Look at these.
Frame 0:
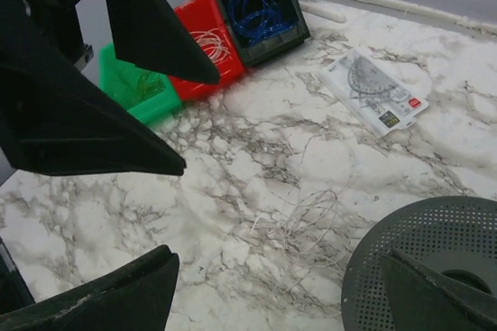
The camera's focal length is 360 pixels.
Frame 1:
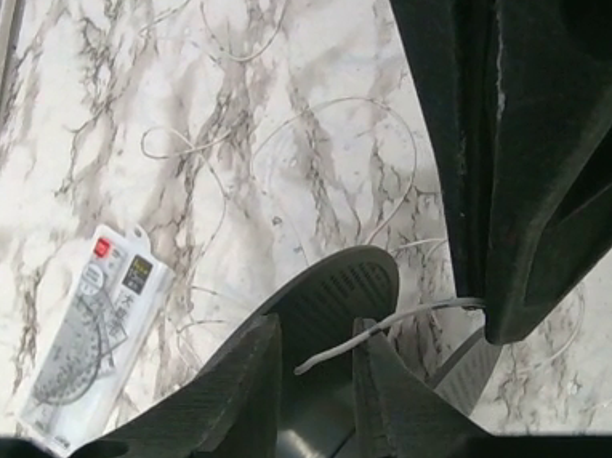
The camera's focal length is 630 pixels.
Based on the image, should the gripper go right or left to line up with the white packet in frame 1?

left

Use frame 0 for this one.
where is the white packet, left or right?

right

